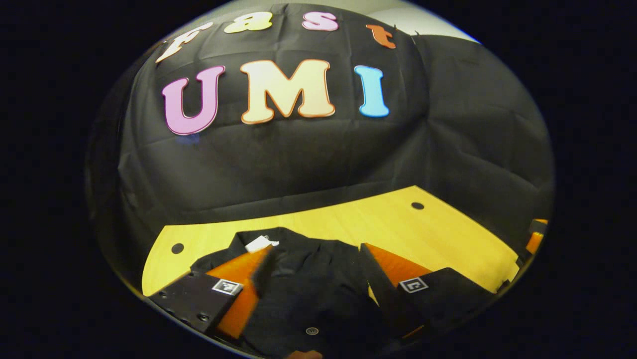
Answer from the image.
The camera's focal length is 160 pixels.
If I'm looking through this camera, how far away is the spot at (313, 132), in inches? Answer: Looking through the camera, the spot at (313, 132) is about 21.5 inches away.
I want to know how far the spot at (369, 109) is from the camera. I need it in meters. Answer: Relative to the camera, the spot at (369, 109) sits at a depth of 0.526 meters.
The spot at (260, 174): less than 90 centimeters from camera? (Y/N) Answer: Y.
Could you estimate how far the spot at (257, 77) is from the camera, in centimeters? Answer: Seen from the camera, the spot at (257, 77) lies at a depth of 40.6 centimeters.
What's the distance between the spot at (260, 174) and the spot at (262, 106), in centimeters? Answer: The Euclidean distance from the spot at (260, 174) to the spot at (262, 106) measures 28.3 centimeters.
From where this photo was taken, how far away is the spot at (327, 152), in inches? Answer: The distance from the camera to the spot at (327, 152) is 23.4 inches.
